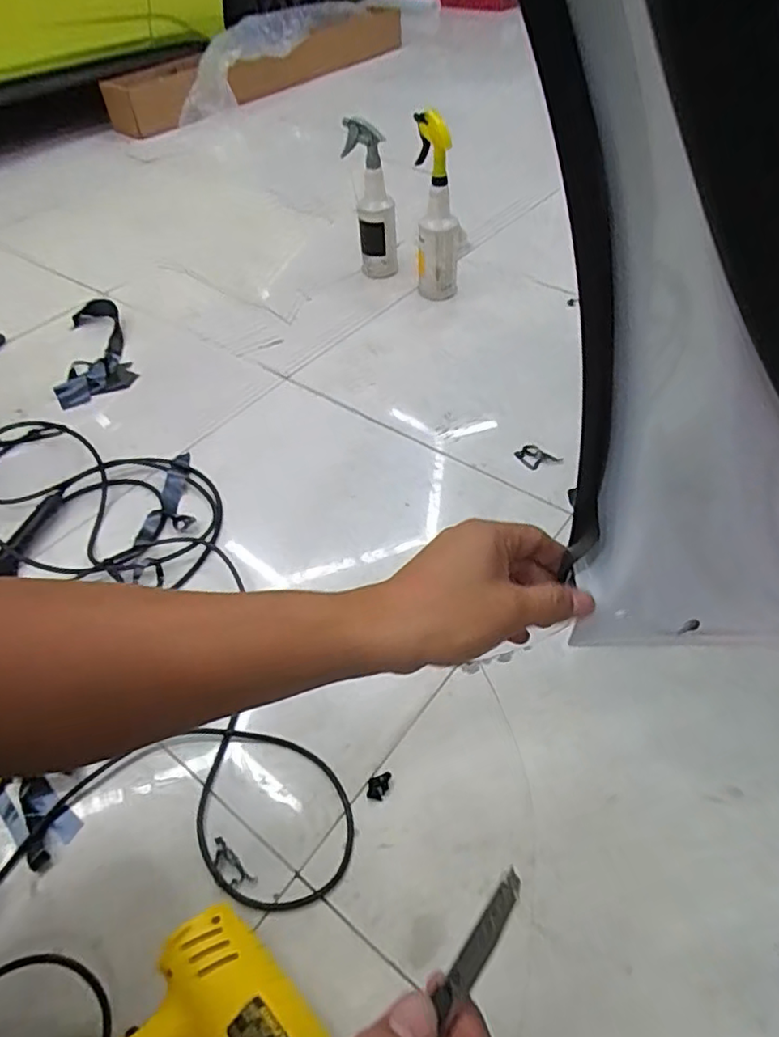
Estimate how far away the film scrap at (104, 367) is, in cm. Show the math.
Opposite edges: (88, 301), (114, 392)
Physical size ≈ 19.9 cm
Size in the image = sqrt((114 - 88)^2 + (392 - 301)^2) = 95 px
Focal length ≈ 610 px
Distance from the camera = focal length * physical size / size in the image = 610 * 19.9 / 95 = 127.8 cm
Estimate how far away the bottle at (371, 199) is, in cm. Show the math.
Opposite edges: (355, 117), (382, 279)
Physical size ≈ 36.7 cm
Size in the image = sqrt((382 - 355)^2 + (279 - 117)^2) = 164 px
Distance from the camera = focal length * physical size / size in the image = 610 * 36.7 / 164 = 136.5 cm
